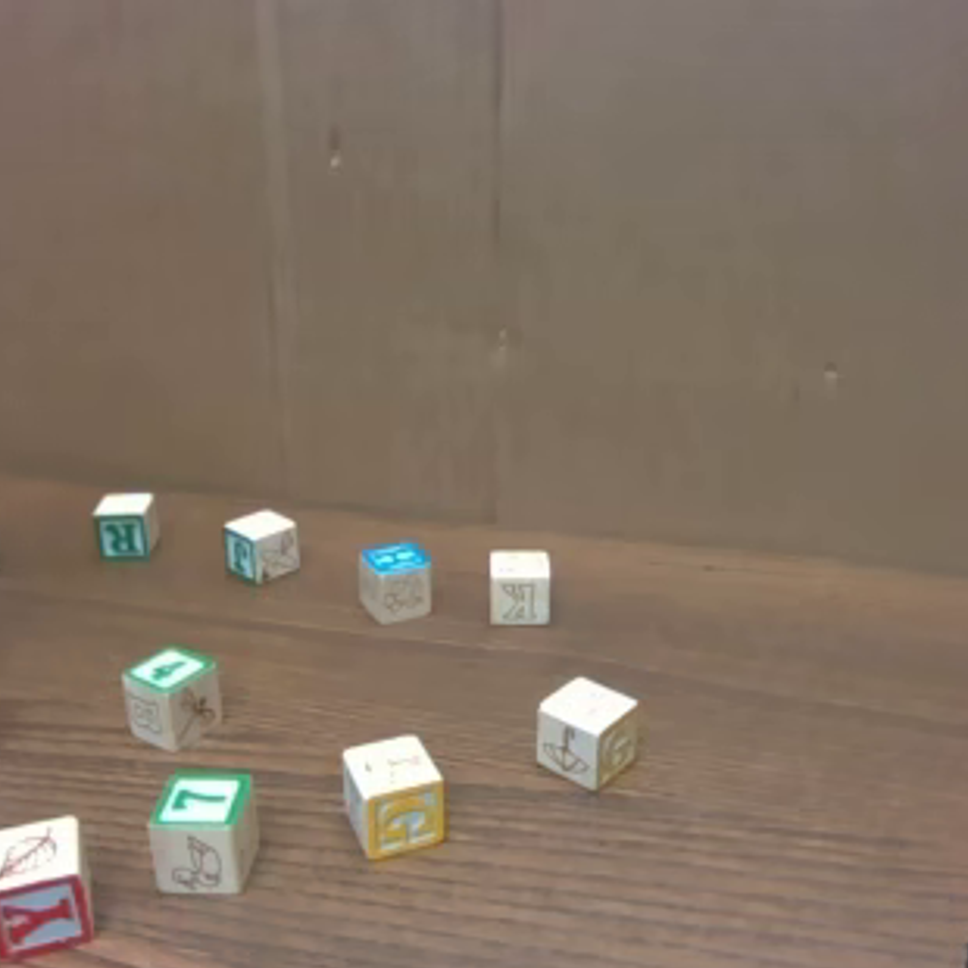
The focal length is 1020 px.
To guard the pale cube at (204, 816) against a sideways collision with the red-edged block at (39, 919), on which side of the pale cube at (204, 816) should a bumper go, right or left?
left
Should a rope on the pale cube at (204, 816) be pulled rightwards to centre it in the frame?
yes
